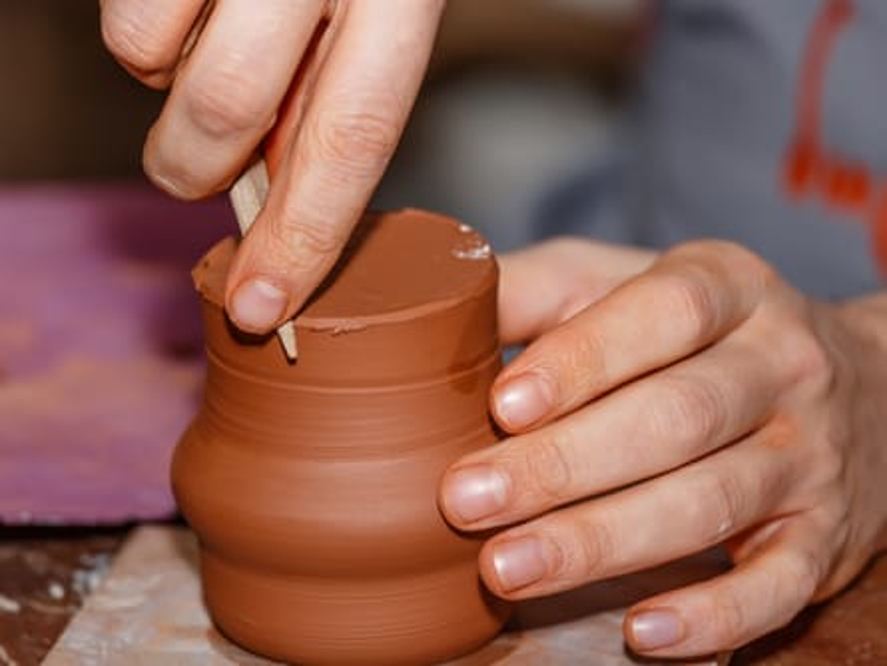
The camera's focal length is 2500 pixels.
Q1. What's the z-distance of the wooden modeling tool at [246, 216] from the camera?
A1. 58.1 cm.

